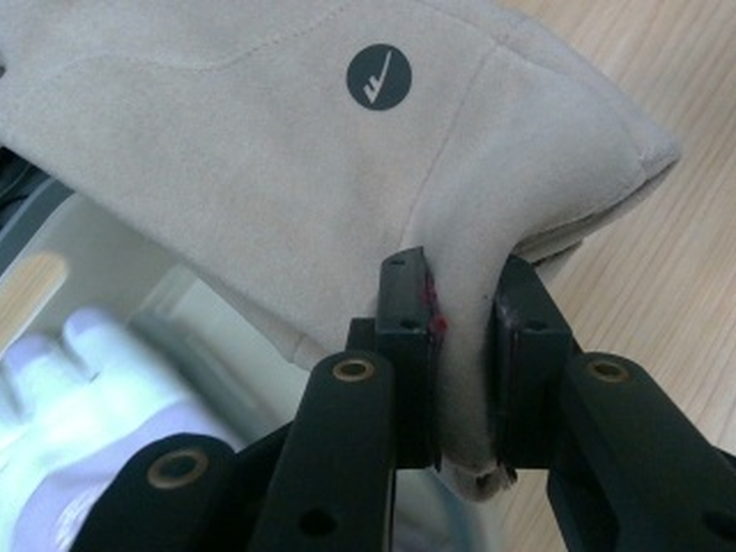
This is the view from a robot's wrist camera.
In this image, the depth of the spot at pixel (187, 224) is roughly 112 millimeters.
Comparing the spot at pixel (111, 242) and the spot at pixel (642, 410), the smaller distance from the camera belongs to the spot at pixel (642, 410).
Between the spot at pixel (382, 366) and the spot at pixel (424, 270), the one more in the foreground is the spot at pixel (382, 366).
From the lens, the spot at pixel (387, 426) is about 60 millimeters away.
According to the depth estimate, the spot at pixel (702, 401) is 180 millimeters from the camera.
